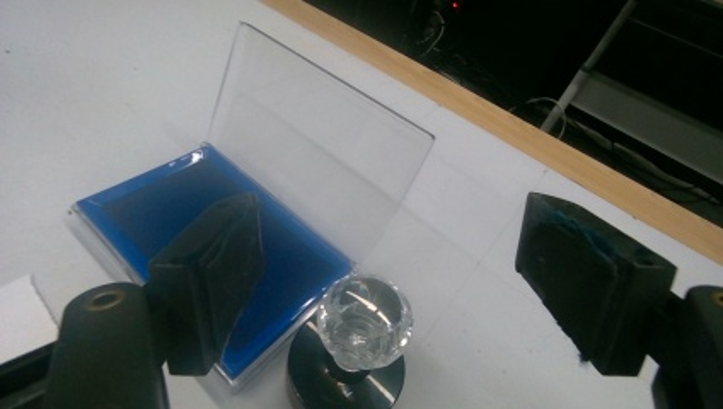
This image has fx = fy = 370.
> the depth at the stamp near [362, 328], in centimetres? A rough figure will do.
Estimated at 13 cm.
> From the spot at pixel [360, 94], how far is the stamp near [362, 328], in centimetres? A rough figure will do.
I'd say 12 cm.
> Is the spot at pixel [549, 113] nearer than 210 cm to the camera or not? Return a boolean.
true
> delta depth the spot at pixel [548, 389] vs the spot at pixel [372, 300], in centimetres? A rough figure will do.
Estimated 6 cm.
> Of the spot at pixel [689, 149] and the spot at pixel [360, 94], which sits deeper in the scene?
the spot at pixel [689, 149]
> What's the distance from my viewpoint to the spot at pixel [251, 305], in centimetres? A rough figure will do.
About 18 cm from the camera.
